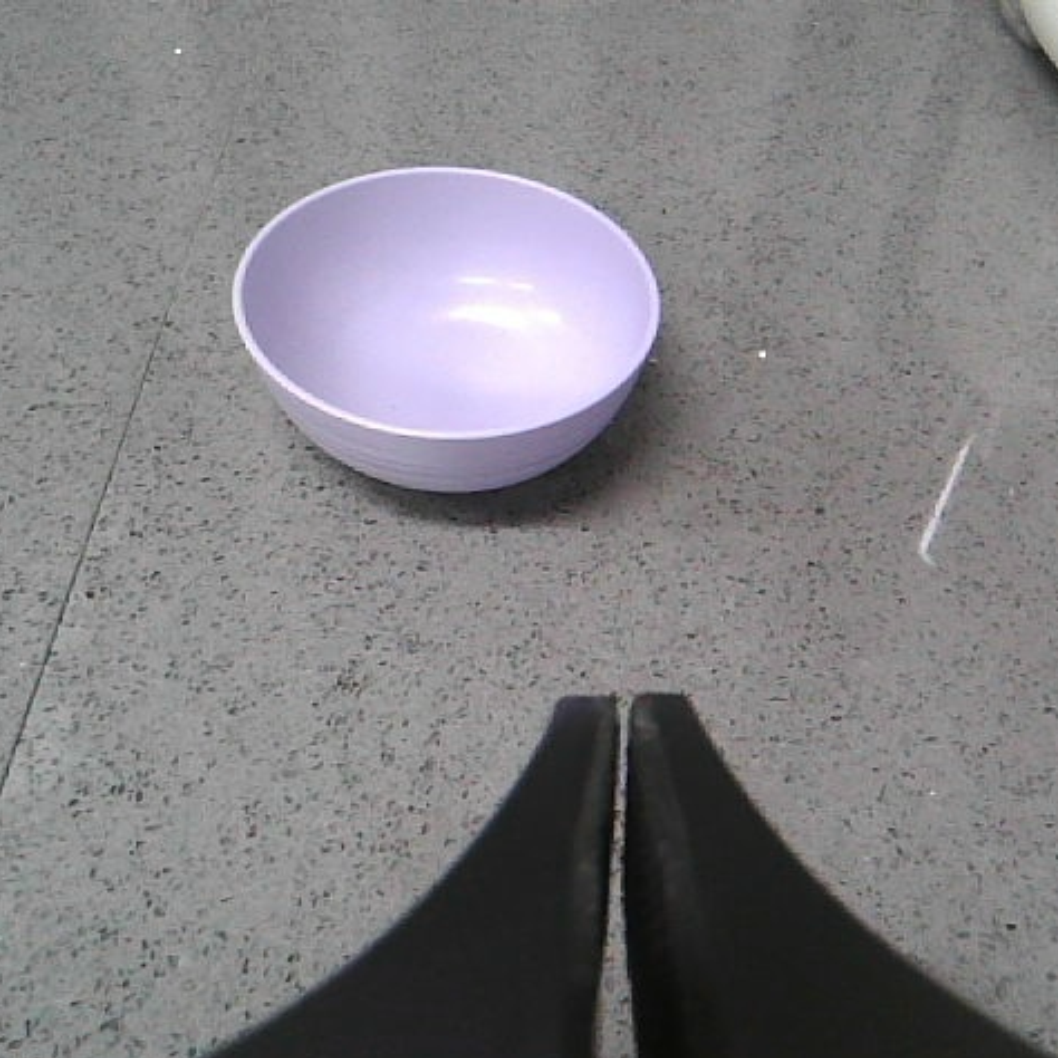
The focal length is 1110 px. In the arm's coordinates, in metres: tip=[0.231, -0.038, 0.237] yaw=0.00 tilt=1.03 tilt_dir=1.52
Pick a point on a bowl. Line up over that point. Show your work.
Bowl: pixel (445, 322)
Spot straight below the gripper: below the image
Gap right in the image ≈ -0.051 m
Gap up in the image ≈ 0.251 m
Image right, in the arm's axes = (cos(yaw), sin(yaw)) = (cos(0.00), sin(0.00)) = (1.000, 0.000)
Image up, in the arm's axes = (-sin(yaw), cos(yaw)) = (0.000, 1.000)
Move = gap right × image right + gap up × image up = -0.051 × (1.000, 0.000) + 0.251 × (0.000, 1.000) = (-0.051, 0.251) m
New position = tip + move = (0.231, -0.038) + (-0.051, 0.251) = (0.180, 0.213) m
Length of the move = √((-0.051)² + 0.251²) = 0.256 m
Lined up before moving (within 0.02 m)? 0.256 ≥ 0.02, so no
